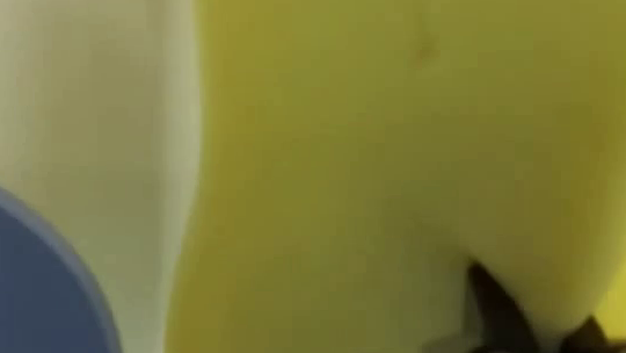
Looking through the camera, pixel (435, 243) is about 6 inches away.
The vector from pixel (153, 146) to the sponge at (424, 98) has a length of 6 inches.
Pixel (136, 269) lies at a distance from pixel (435, 243) of about 6 inches.
The segment joining pixel (70, 124) and pixel (375, 152) has a length of 5 inches.
In the real scene, pixel (89, 14) and pixel (458, 218) are separated by 6 inches, point to point.
